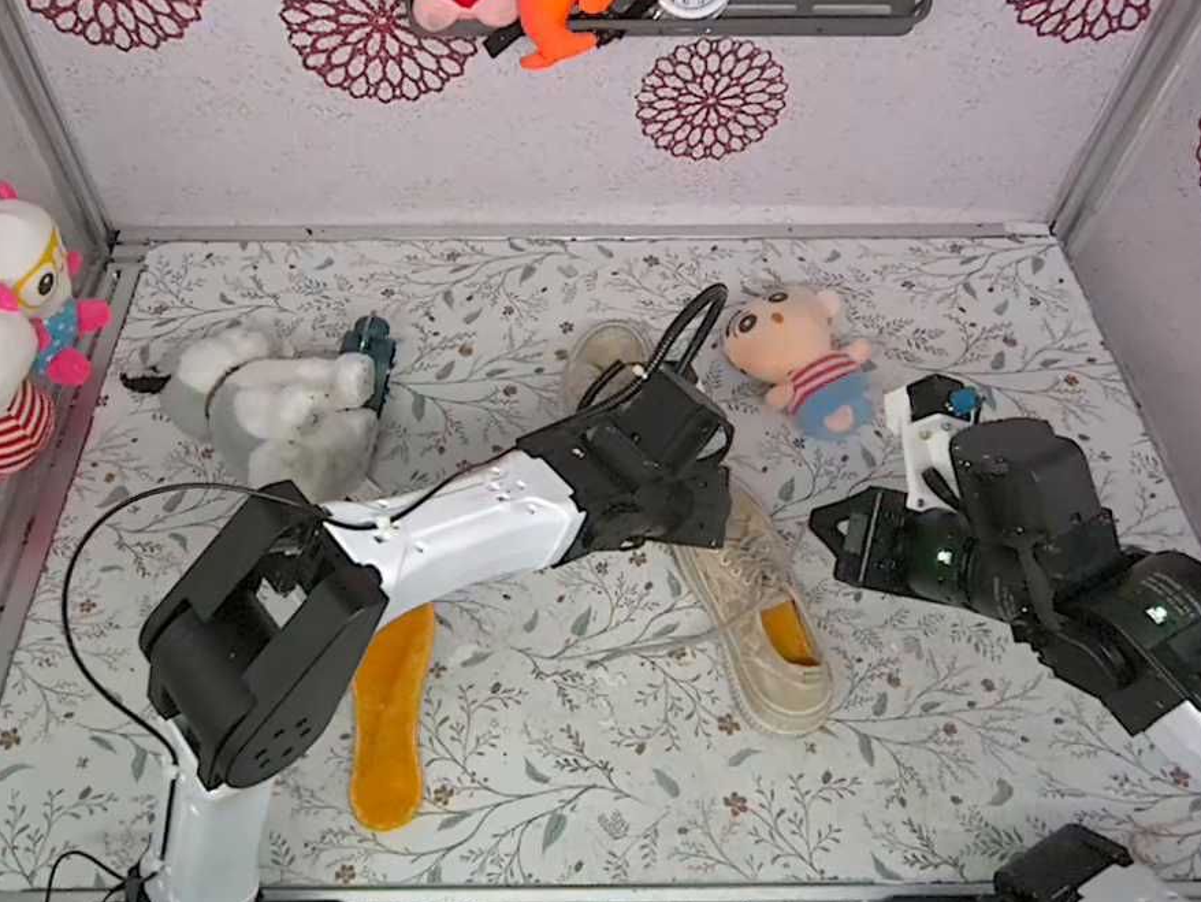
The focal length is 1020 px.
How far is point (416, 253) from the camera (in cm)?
122.1
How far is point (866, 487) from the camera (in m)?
0.652
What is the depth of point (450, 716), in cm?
87.4
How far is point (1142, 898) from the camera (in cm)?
62.4
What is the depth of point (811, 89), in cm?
114.3
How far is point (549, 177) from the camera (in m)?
1.228
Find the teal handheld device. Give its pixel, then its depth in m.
(370, 336), 1.020 m
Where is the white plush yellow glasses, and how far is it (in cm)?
(15, 258), 94.6 cm
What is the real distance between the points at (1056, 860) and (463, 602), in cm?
49.9
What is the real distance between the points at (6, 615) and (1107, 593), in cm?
90.9
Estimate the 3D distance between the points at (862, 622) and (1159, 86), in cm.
66.1
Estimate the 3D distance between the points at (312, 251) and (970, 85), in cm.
78.1
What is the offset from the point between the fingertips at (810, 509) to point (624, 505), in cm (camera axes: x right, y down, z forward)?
-14.4, -1.7, -8.1
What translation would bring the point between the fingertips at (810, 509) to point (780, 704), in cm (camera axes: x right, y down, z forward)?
-0.4, 17.2, 7.6
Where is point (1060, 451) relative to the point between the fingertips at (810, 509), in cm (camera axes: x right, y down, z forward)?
7.6, -6.9, -21.4
